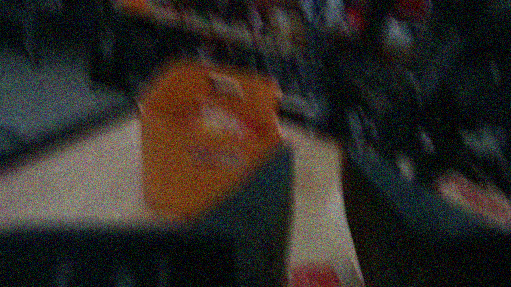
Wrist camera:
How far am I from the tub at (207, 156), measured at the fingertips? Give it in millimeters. About 281 mm.
